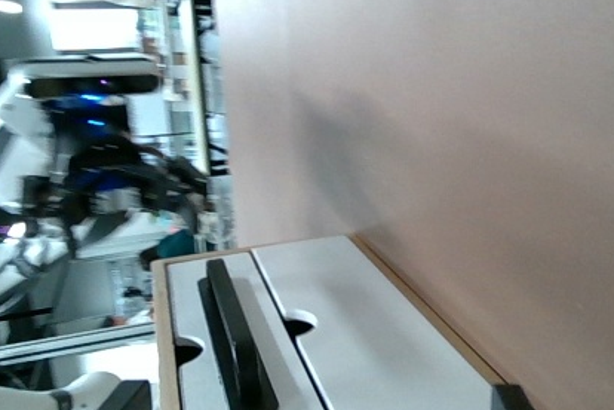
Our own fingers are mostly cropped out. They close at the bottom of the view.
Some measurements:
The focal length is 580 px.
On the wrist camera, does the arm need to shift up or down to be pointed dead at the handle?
Shift down.
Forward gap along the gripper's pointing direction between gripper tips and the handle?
Estimated 165 mm.
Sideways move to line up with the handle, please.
Around 55 mm left.
